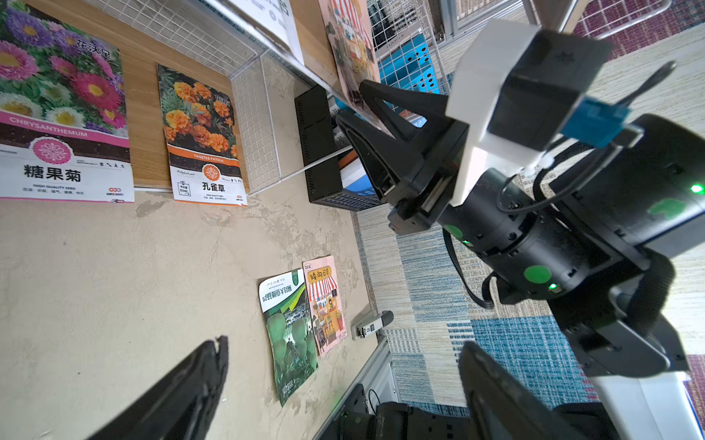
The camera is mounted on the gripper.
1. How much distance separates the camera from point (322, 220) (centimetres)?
Roughly 59.9cm.
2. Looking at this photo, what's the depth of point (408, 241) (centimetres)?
Roughly 72.9cm.
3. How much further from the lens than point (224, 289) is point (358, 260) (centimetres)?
Just about 37.7cm.
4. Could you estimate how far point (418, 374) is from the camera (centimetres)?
It's roughly 71.2cm from the lens.
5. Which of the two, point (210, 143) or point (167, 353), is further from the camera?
Point (210, 143) is further away.
